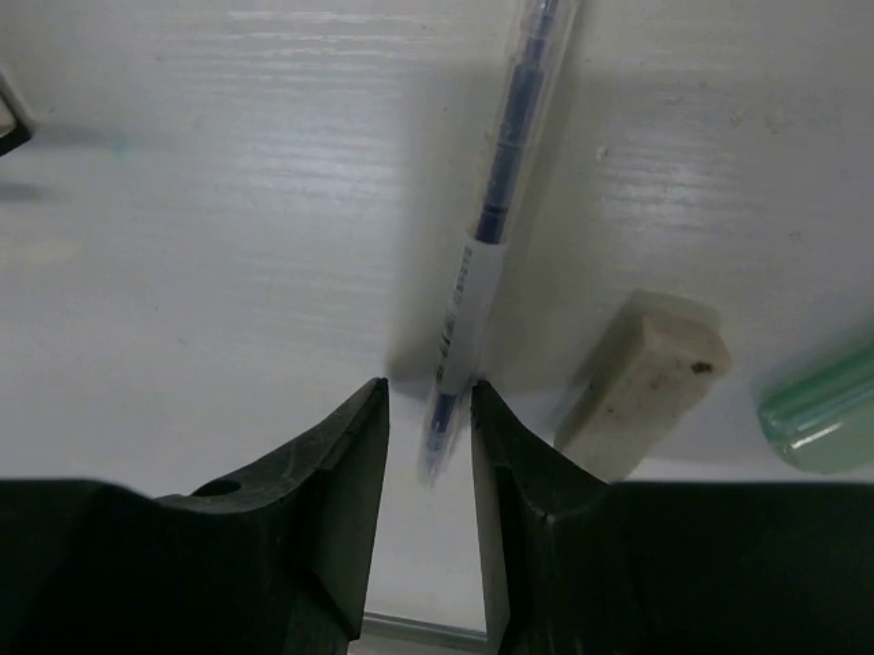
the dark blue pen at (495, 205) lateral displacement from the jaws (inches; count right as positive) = +0.6
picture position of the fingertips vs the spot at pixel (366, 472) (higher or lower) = higher
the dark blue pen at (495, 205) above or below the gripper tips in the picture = above
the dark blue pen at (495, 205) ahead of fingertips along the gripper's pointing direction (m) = 0.007
